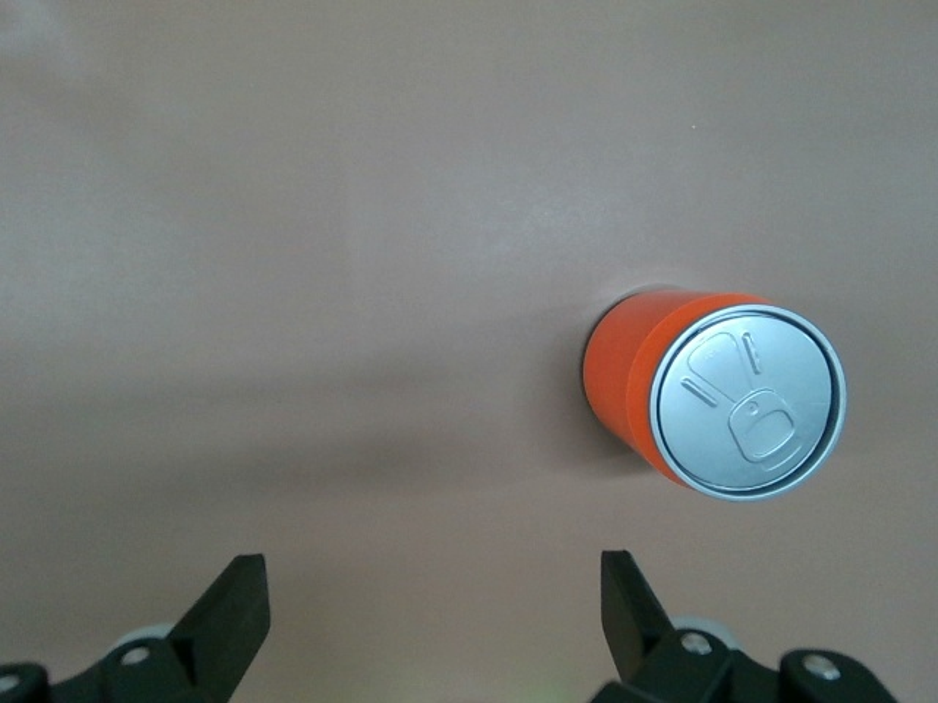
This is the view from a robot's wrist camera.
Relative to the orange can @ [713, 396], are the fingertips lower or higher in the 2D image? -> In the 2D image, the fingertips appear lower than the orange can @ [713, 396].
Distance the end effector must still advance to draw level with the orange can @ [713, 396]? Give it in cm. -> Around 29.3cm forward.
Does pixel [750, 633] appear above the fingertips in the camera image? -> No.
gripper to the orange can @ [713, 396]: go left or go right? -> Right.
